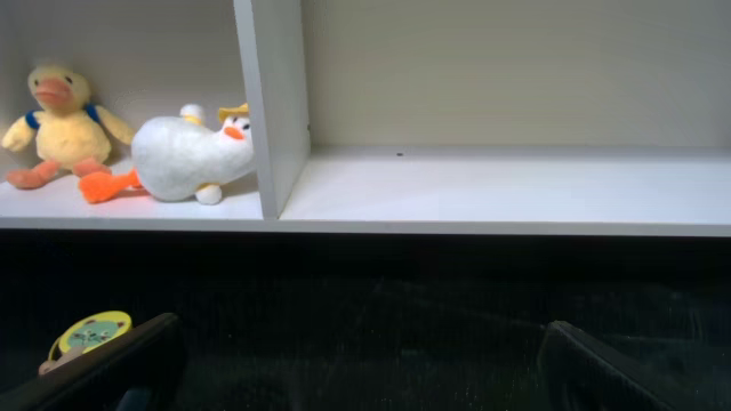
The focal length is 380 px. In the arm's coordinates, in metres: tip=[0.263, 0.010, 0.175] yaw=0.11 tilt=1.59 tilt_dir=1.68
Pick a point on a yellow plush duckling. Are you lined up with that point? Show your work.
Yellow plush duckling: pixel (49, 123)
Going straight down, the gripper lands: below the picture
Gap right in the picture ≈ -0.332 m
Gap up in the picture ≈ 0.303 m
Picture right, in the arm's axes = (cos(yaw), sin(yaw)) = (cos(0.11), sin(0.11)) = (0.994, 0.110)
Picture up, in the arm's axes = (-sin(yaw), cos(yaw)) = (-0.110, 0.994)
Move = gap right * picture right + gap up * picture up = -0.332 * (0.994, 0.110) + 0.303 * (-0.110, 0.994) = (-0.363, 0.265) m
Target = tip + move = (0.263, 0.010) + (-0.363, 0.265) = (-0.100, 0.275) m
Length of the move = sqrt((-0.363)^2 + 0.265^2) = 0.449 m
Lined up (within 0.02 m)? 0.449 >= 0.02, so no
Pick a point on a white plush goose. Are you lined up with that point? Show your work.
White plush goose: pixel (183, 160)
Going straight down, the gripper lands: below the picture
Gap right in the picture ≈ -0.164 m
Gap up in the picture ≈ 0.234 m
Picture right, in the arm's axes = (cos(yaw), sin(yaw)) = (cos(0.11), sin(0.11)) = (0.994, 0.110)
Picture up, in the arm's axes = (-sin(yaw), cos(yaw)) = (-0.110, 0.994)
Move = gap right * picture right + gap up * picture up = -0.164 * (0.994, 0.110) + 0.234 * (-0.110, 0.994) = (-0.189, 0.215) m
Target = tip + move = (0.263, 0.010) + (-0.189, 0.215) = (0.074, 0.225) m
Length of the move = sqrt((-0.189)^2 + 0.215^2) = 0.286 m
Lined up (within 0.02 m)? 0.286 >= 0.02, so no
